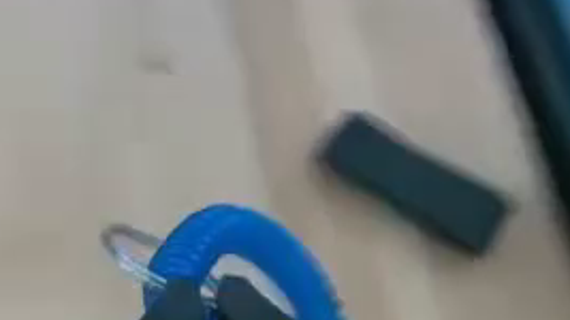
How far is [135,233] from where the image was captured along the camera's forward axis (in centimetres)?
21.3

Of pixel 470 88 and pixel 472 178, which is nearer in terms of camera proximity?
pixel 472 178

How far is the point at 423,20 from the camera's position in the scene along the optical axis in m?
0.28

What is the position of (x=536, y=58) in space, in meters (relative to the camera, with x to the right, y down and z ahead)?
(0.086, -0.035, 0.270)

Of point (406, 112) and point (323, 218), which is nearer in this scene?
point (323, 218)

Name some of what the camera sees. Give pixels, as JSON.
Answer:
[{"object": "small clear ring", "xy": [127, 250]}]

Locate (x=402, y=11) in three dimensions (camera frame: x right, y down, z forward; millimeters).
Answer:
(42, -55, 278)

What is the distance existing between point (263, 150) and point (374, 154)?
0.04 meters

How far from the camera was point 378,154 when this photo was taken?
0.749 feet

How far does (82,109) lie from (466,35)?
0.473 feet

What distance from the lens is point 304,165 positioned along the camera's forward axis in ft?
0.78

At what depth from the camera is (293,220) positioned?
0.23m

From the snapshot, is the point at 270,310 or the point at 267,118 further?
the point at 267,118

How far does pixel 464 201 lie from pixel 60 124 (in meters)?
0.13

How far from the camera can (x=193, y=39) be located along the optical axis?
0.26 meters

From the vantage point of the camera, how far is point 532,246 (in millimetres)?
237

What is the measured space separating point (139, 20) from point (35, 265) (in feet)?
0.34

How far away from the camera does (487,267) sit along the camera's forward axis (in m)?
0.23
